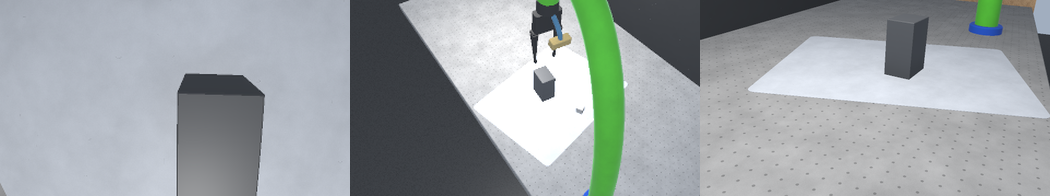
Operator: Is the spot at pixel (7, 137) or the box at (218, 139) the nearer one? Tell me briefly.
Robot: Should be the box at (218, 139).
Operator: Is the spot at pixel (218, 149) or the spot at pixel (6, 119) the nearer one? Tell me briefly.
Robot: Should be the spot at pixel (218, 149).
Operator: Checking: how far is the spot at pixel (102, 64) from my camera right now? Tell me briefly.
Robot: It's roughly 27.8 cm from the lens.
